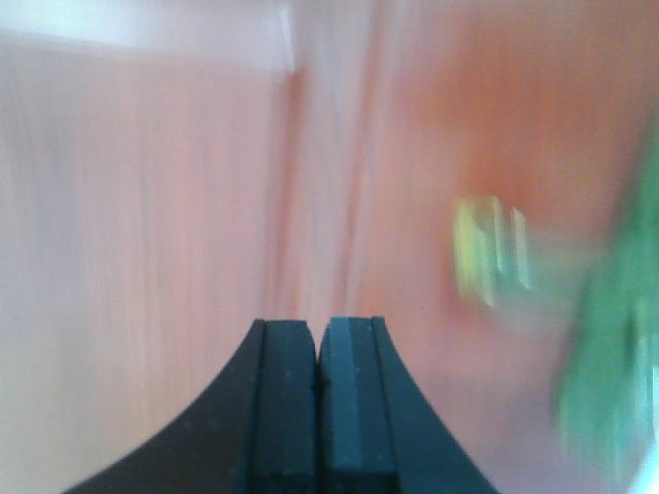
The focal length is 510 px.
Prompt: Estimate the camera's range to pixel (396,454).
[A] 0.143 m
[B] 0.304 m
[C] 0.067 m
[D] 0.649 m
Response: C

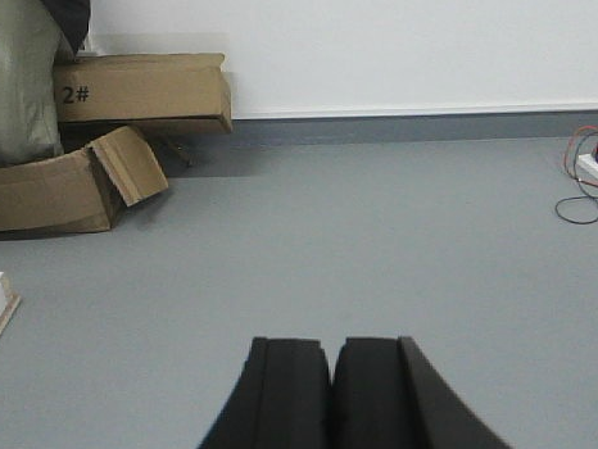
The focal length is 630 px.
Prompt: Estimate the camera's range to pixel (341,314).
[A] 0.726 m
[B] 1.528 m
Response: B

